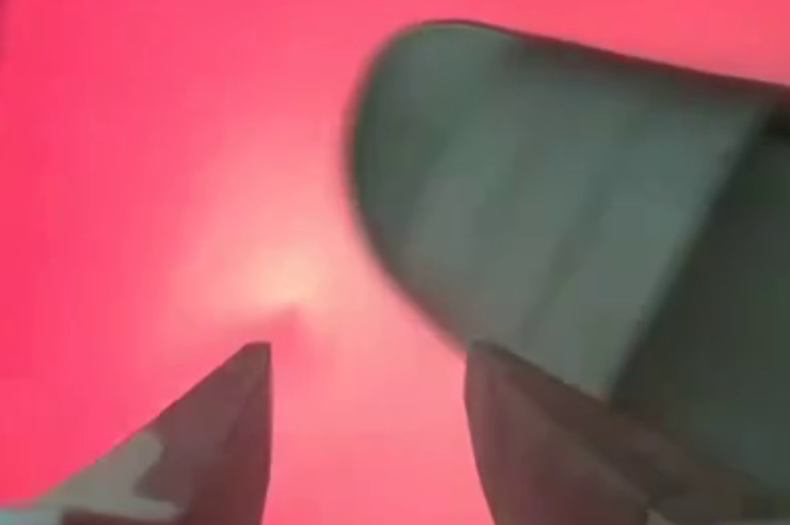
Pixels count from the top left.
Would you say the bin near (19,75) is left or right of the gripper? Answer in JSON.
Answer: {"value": "left"}
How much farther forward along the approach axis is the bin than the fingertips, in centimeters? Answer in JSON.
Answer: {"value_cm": 30.5}
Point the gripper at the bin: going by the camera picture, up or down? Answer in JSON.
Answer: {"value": "up"}
